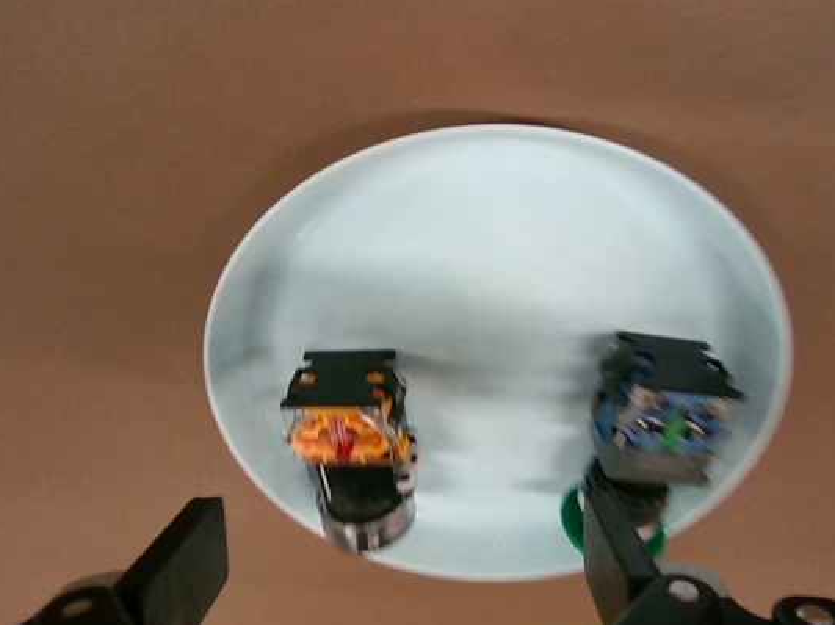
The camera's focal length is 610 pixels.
### How far do the arm's fingertips sit from the plate at (486, 251)? I need it in centimeters.
about 7.7 cm

